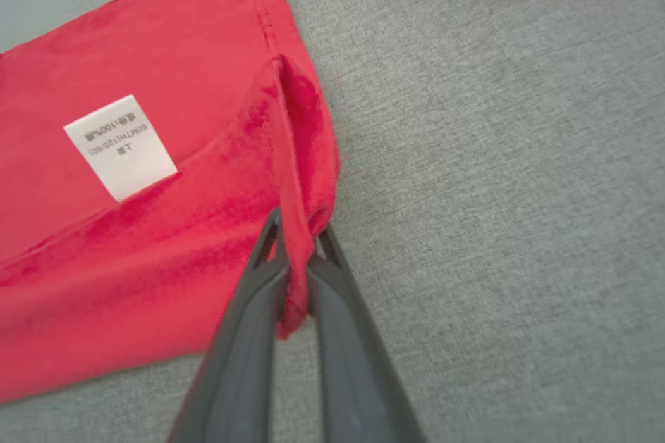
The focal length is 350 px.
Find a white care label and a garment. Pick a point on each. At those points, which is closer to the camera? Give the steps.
White care label: pixel (112, 135), depth ≈ 12.6 cm
Garment: pixel (56, 285), depth ≈ 14.8 cm
Compare the depths: 12.6 < 14.8
Answer: white care label
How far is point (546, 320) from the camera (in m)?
0.11
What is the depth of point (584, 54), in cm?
13.1
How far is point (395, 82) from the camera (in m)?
0.15
